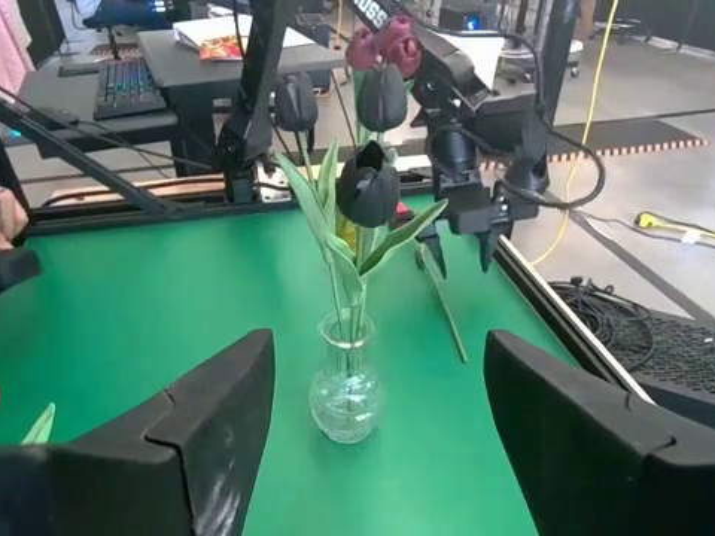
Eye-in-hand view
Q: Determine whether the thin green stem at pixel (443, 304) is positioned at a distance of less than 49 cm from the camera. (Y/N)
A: N.
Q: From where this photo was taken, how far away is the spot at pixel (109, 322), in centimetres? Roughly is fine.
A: About 61 cm from the camera.
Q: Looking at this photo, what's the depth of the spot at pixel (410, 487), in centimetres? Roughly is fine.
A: Its depth is about 44 cm.
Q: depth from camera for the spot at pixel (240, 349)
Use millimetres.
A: Somewhere near 92 mm.
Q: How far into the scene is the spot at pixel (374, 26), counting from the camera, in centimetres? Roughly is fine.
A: Close to 56 cm.
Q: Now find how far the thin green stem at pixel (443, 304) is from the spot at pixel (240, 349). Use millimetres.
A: About 582 mm, straight-line.
